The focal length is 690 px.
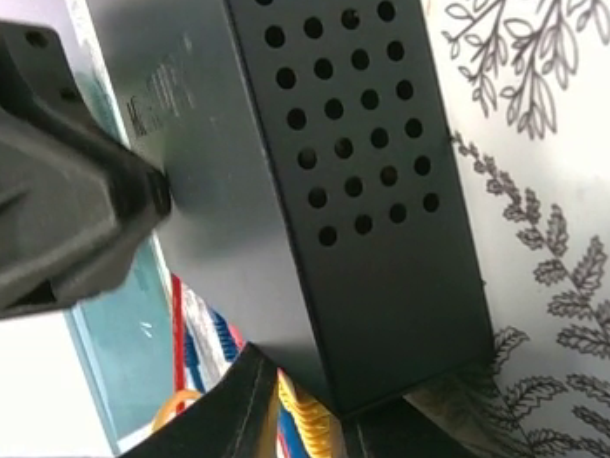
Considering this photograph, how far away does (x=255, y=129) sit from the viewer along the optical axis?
88mm

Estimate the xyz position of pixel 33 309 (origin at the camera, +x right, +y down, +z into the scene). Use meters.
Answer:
(-0.088, 0.026, 0.221)

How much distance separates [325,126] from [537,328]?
0.121ft

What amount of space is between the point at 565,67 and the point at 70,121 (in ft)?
0.57

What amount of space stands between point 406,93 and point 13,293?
145 mm

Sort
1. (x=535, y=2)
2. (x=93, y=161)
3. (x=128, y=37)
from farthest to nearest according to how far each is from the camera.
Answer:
(x=93, y=161) > (x=128, y=37) > (x=535, y=2)

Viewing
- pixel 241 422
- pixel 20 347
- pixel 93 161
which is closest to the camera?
pixel 241 422

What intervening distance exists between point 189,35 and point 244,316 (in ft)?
0.17

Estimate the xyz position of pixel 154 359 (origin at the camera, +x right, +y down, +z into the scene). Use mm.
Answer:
(-133, 116, 601)

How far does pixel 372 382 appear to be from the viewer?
0.307ft

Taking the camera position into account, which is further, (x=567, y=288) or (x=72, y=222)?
(x=72, y=222)

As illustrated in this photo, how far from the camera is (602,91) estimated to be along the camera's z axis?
64 millimetres

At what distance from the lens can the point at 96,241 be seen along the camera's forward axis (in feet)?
0.56

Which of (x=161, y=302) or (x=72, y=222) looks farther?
(x=161, y=302)

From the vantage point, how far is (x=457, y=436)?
11.6 cm

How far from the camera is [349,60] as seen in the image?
8.7 cm

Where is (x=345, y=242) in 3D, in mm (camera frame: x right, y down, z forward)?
(5, 2, 90)

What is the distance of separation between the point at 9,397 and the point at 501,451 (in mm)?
747

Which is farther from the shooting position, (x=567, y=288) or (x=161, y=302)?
(x=161, y=302)

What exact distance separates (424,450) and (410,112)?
4.3 cm

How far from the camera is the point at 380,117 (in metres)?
0.09

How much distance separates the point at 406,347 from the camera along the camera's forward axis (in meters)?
0.09

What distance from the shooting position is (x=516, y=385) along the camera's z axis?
9.3cm
